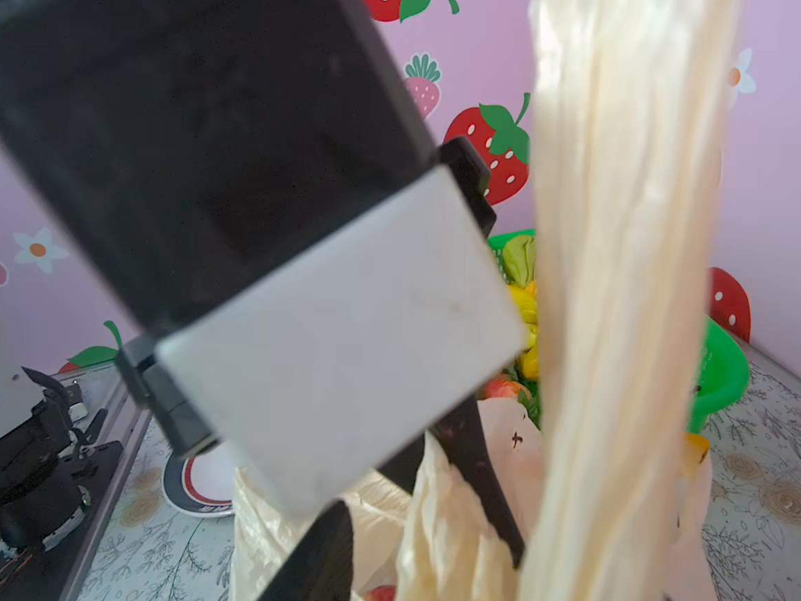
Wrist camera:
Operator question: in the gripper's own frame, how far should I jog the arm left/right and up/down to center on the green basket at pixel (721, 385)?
223 millimeters right; 177 millimeters down
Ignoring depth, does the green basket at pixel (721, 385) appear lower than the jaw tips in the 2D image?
no
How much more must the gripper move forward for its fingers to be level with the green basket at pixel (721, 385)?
242 millimeters
